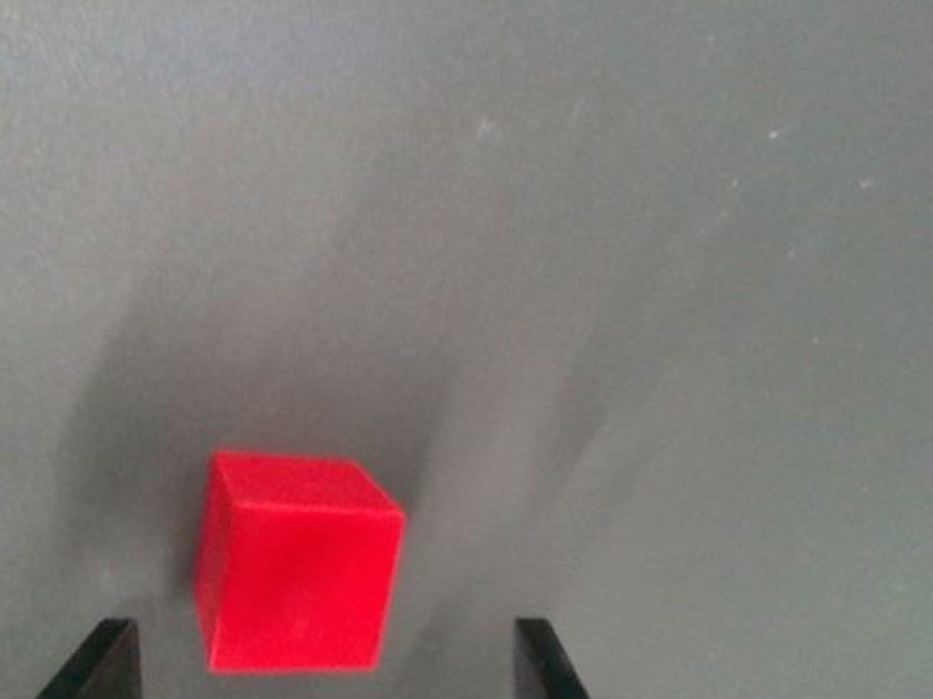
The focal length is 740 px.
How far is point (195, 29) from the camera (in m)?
0.14
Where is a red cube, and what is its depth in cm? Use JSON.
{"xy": [299, 562], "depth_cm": 13.1}
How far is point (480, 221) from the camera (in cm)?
16.8
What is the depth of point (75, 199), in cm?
14.0
